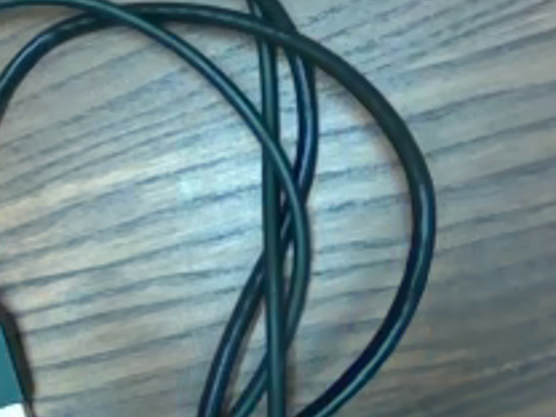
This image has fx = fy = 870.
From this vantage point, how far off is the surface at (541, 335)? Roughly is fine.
0.21 m
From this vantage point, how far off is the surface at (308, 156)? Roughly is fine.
0.21 m
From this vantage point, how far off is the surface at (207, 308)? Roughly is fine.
0.22 m
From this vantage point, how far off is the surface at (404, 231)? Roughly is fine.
0.21 m
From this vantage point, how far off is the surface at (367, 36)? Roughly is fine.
0.22 m
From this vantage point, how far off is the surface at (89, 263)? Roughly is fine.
0.22 m
